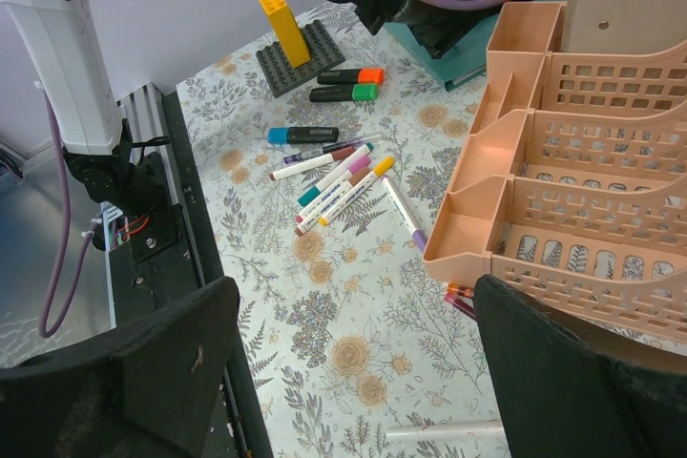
What left-right shift would put the TCP in line with the peach file rack at (599,205) (cm)? Tell me briefly. Should be 21.1cm right.
tcp to the peach file rack at (599,205) along the approach axis, how far
In cm, please. Tell me briefly. About 16.6cm, forward only.
